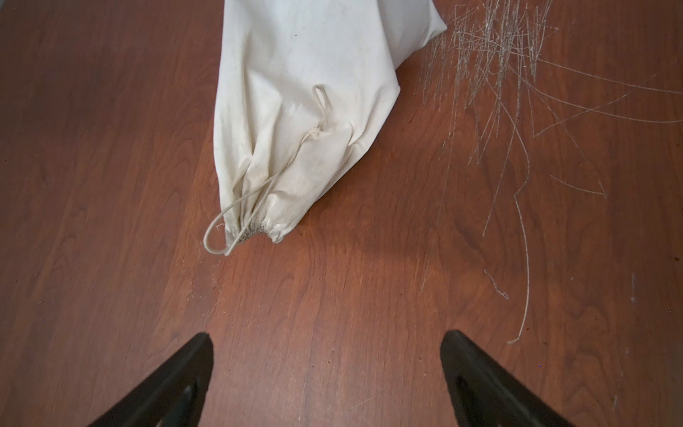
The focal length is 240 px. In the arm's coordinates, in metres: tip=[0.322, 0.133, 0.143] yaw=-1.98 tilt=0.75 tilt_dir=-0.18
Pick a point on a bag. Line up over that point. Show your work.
Bag: pixel (311, 57)
Going straight down, the gripper lands at: (360, 308)
Offset right in the image ≈ -0.028 m
Offset up in the image ≈ 0.188 m
Image right, in the arm's axes = (cos(yaw), sin(yaw)) = (cos(-1.98), sin(-1.98)) = (-0.398, -0.917)
Image up, in the arm's axes = (-sin(yaw), cos(yaw)) = (0.917, -0.398)
Move = offset right * image right + offset up * image up = -0.028 * (-0.398, -0.917) + 0.188 * (0.917, -0.398) = (0.184, -0.049) m
Target = tip + move = (0.322, 0.133) + (0.184, -0.049) = (0.506, 0.084) m
Distance to move = sqrt(0.184^2 + (-0.049)^2) = 0.190 m
Lined up before the move (within 0.02 m)? 0.190 >= 0.02, so no
